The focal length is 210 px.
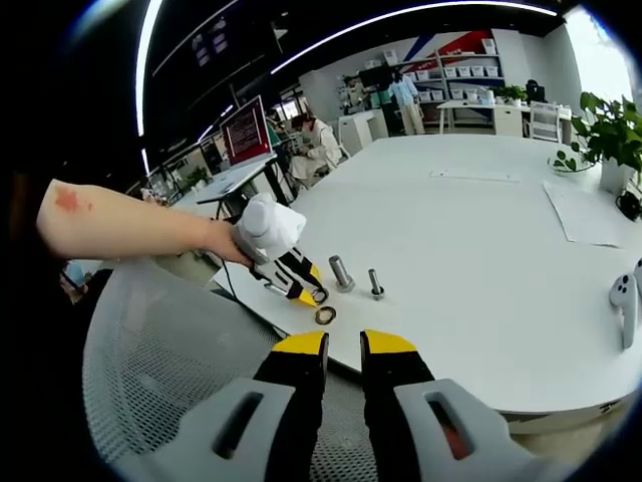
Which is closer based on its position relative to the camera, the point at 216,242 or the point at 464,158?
the point at 216,242

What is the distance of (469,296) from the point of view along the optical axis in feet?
0.857

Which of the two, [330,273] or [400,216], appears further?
[400,216]

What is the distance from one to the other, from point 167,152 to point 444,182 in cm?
617.1

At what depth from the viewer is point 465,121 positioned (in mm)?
3813

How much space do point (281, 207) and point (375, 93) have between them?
4275mm

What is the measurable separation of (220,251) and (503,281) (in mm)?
424

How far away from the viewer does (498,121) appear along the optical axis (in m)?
1.832

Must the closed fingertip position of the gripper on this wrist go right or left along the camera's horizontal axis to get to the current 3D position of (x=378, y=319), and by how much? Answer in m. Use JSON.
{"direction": "right", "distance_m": 0.050}

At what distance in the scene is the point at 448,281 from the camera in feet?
0.978

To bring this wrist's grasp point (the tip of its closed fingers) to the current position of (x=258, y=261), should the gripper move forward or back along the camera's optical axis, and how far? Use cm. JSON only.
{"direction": "forward", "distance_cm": 13.1}

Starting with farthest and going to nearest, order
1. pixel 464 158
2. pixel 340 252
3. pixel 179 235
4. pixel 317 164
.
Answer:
1. pixel 317 164
2. pixel 464 158
3. pixel 340 252
4. pixel 179 235

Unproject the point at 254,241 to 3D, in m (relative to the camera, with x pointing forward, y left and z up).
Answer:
(0.227, 0.094, -0.004)

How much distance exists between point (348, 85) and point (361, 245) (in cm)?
540.7

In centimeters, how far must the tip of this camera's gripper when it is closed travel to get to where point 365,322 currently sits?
18.4

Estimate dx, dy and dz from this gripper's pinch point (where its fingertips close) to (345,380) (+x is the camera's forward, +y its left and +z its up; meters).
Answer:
(0.110, 0.000, -0.135)

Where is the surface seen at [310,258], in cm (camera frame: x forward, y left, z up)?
(46.3, 5.8, -4.6)

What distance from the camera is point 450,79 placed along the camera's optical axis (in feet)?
11.056

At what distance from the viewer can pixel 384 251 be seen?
0.406 metres

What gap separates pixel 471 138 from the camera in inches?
32.26

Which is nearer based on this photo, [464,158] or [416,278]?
[416,278]

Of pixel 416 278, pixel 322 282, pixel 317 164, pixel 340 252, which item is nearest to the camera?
pixel 416 278

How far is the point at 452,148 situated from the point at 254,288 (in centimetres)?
91.3

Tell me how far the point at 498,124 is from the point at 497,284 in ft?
9.543

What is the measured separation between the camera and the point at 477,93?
82.15 inches

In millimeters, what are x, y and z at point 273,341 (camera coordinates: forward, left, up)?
(321, 109, -179)

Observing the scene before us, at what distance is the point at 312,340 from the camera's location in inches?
3.73
